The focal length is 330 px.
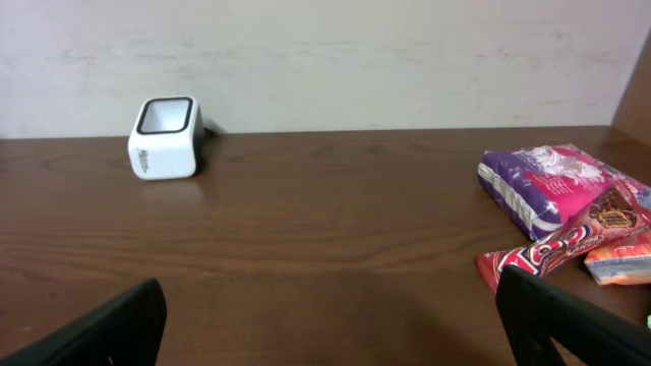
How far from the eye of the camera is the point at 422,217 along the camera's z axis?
15.58 inches

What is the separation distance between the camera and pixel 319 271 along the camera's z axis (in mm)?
325

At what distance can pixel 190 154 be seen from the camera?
464mm

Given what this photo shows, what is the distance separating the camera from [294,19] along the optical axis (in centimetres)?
51.4

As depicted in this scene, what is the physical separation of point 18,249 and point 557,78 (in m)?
0.813

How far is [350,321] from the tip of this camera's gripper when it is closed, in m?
0.201

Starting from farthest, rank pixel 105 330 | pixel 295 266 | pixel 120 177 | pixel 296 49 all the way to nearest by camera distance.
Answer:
1. pixel 296 49
2. pixel 120 177
3. pixel 295 266
4. pixel 105 330

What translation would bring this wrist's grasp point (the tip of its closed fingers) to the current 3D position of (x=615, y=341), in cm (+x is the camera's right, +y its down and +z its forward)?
(5.2, -0.7, -3.7)

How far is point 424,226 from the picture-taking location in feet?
1.255

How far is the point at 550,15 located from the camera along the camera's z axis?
0.517m

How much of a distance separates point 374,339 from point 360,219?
6.14 inches

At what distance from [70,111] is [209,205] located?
381mm

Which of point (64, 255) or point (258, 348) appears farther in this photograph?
point (64, 255)

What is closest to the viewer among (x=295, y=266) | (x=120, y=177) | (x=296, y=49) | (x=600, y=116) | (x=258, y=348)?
(x=258, y=348)

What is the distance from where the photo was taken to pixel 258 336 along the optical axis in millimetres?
267

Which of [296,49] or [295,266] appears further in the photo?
[296,49]

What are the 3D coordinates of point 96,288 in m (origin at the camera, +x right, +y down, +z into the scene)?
(-0.216, 0.102, 0.312)

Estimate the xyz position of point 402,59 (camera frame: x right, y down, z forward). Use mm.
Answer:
(133, -203, 548)

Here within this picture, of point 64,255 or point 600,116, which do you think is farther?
point 600,116

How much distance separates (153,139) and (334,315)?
34.0 centimetres

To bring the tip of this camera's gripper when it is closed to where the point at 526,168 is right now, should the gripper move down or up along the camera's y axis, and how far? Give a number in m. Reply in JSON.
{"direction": "up", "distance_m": 0.050}

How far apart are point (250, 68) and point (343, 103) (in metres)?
0.169

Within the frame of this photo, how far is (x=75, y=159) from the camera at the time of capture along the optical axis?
543mm

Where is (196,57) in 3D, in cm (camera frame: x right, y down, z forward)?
(-20.7, -20.5, 54.2)

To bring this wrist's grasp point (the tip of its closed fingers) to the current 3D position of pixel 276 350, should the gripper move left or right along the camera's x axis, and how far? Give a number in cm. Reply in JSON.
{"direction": "left", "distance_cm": 3.6}

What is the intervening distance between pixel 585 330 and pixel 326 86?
54.4 cm

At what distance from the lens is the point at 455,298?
29.5 centimetres
